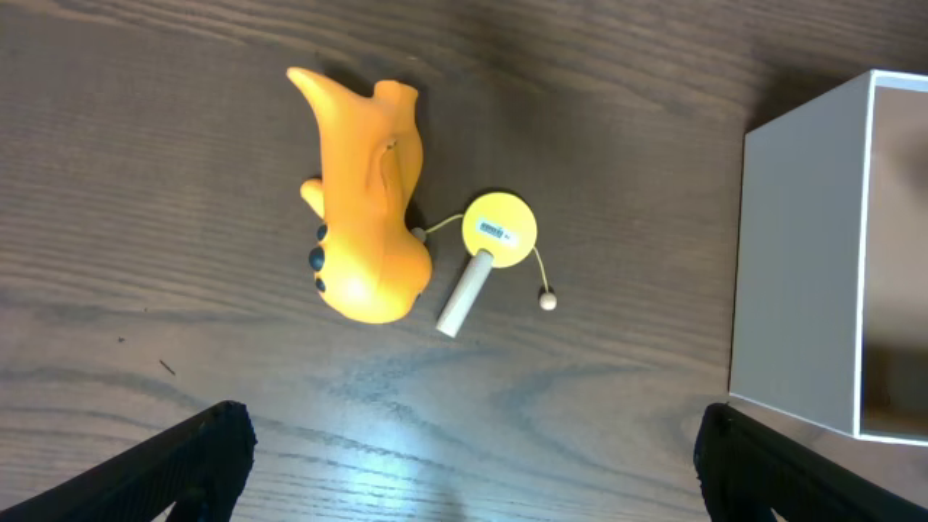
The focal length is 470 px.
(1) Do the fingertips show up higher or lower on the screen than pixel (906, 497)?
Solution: higher
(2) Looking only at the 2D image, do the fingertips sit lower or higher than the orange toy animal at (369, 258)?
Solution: lower
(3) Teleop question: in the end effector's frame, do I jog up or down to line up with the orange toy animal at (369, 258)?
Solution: down
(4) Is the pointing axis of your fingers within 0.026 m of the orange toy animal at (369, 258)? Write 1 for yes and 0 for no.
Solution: 0
